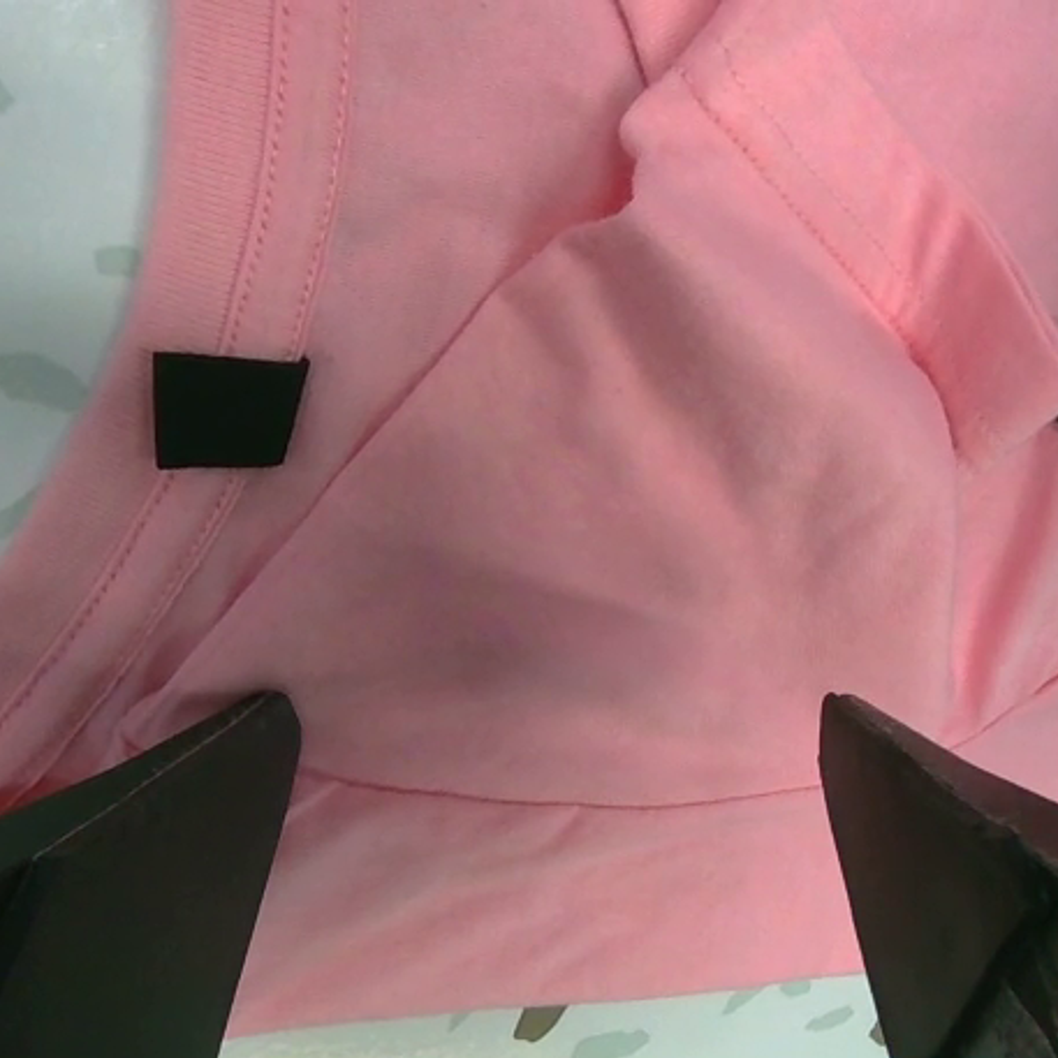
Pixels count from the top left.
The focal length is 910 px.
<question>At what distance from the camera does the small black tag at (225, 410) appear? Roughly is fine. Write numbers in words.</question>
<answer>Thirteen centimetres.</answer>
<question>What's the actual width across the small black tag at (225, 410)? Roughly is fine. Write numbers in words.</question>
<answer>Two centimetres.</answer>
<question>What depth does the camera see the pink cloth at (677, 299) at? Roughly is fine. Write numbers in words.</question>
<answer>Fourteen centimetres.</answer>
